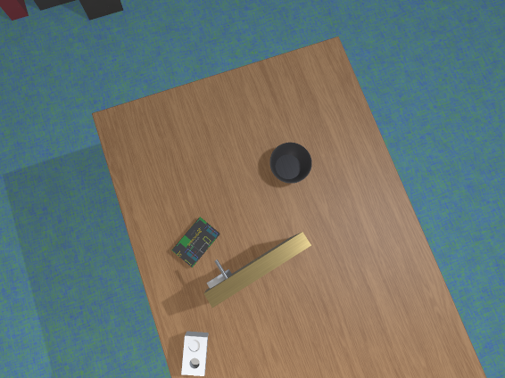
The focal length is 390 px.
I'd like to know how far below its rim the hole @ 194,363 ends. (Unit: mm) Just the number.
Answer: 30
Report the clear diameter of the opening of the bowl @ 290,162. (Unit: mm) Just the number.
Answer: 87
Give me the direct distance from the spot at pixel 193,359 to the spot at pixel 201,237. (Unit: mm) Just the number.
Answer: 240
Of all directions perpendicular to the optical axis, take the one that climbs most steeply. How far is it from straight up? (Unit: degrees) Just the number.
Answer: 77
